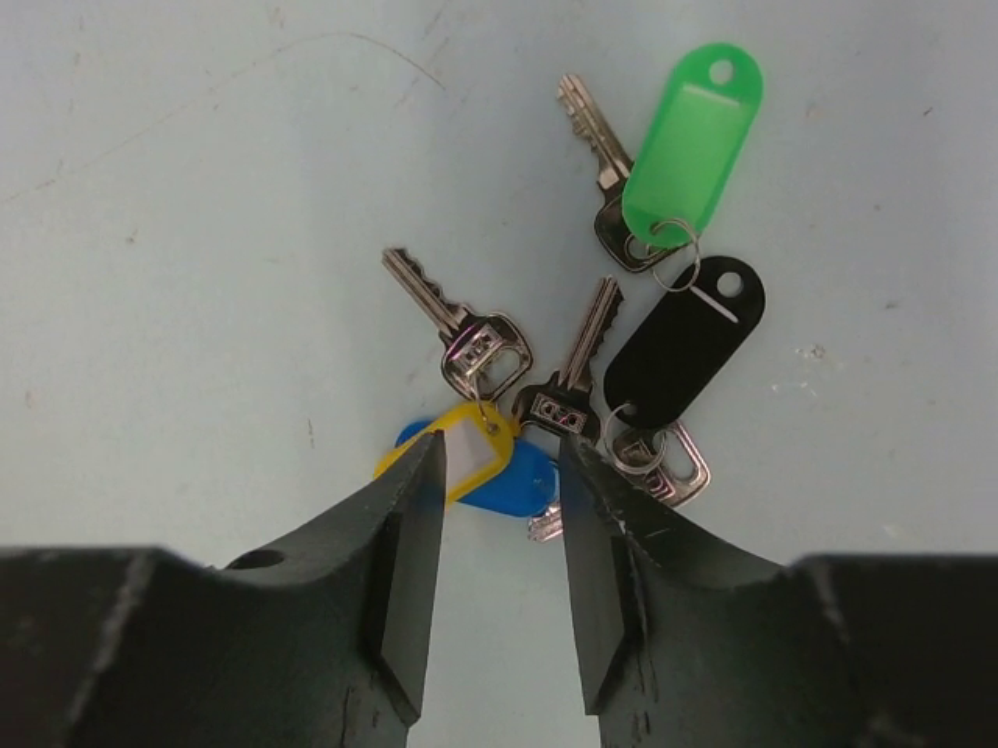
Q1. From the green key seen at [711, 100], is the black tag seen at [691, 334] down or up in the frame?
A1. Down.

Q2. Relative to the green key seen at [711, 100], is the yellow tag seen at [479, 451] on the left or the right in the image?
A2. Left.

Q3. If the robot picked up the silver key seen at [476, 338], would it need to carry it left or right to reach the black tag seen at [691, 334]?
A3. Right.

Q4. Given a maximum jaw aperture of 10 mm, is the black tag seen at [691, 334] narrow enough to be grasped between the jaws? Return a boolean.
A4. False

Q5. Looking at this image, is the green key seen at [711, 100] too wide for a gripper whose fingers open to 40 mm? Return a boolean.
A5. False

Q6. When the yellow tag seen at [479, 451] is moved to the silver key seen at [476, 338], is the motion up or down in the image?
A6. Up.

